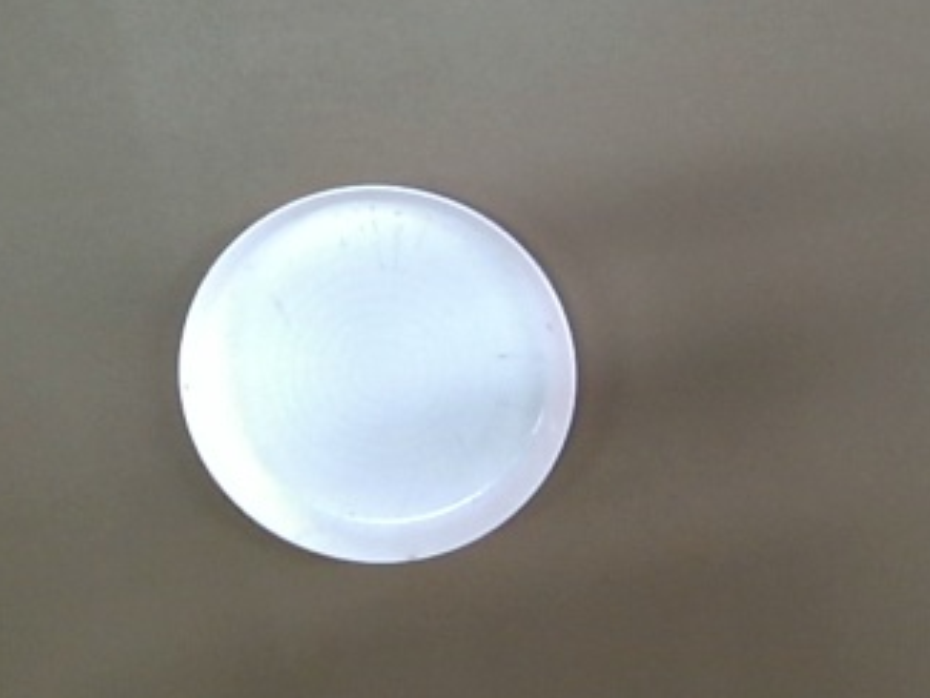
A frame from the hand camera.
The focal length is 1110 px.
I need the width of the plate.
Approximately 0.185 meters.
